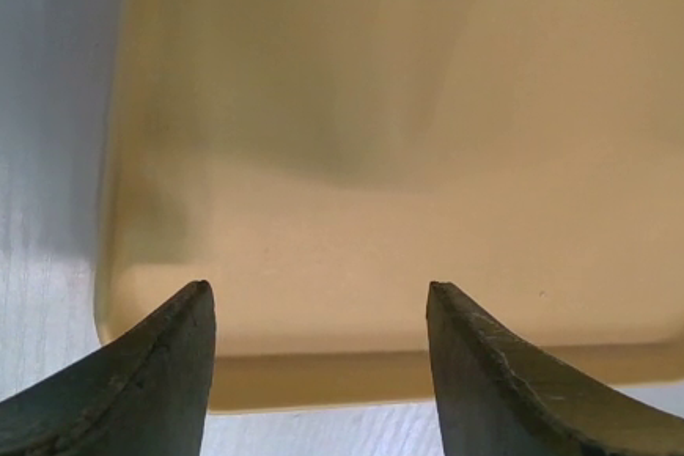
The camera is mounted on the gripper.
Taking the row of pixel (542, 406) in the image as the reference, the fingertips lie above it.
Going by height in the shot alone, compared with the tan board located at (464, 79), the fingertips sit lower.
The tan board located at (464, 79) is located 6 cm from the end effector's fingertips.
